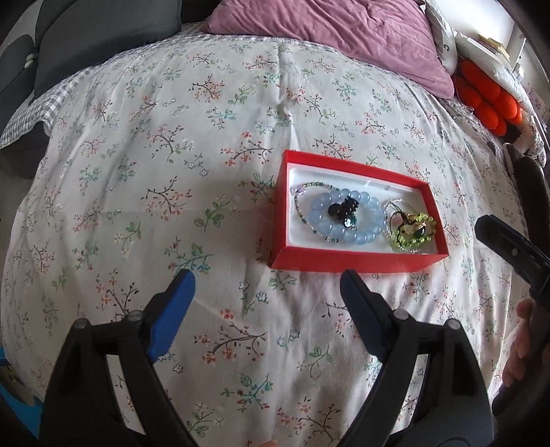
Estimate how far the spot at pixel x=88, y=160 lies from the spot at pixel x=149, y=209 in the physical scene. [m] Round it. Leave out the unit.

0.18

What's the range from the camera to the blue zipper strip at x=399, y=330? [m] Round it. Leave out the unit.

No blue zipper strip in view

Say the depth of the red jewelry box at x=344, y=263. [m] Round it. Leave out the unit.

0.17

